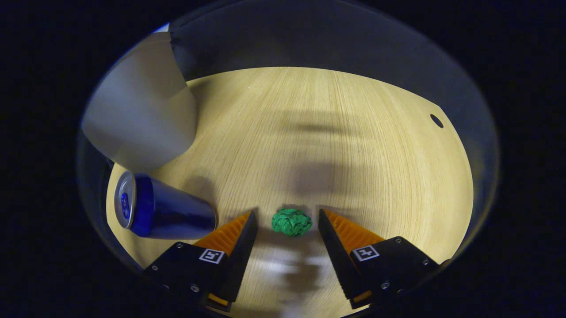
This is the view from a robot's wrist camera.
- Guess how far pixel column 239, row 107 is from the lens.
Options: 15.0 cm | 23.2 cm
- 23.2 cm
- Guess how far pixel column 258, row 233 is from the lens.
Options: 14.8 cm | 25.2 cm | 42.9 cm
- 14.8 cm
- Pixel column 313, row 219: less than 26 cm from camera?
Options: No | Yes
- Yes
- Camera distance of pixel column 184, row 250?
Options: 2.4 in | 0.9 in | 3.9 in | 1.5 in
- 2.4 in
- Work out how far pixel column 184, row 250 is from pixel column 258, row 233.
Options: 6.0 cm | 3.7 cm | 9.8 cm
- 9.8 cm
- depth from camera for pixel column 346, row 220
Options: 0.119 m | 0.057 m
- 0.119 m
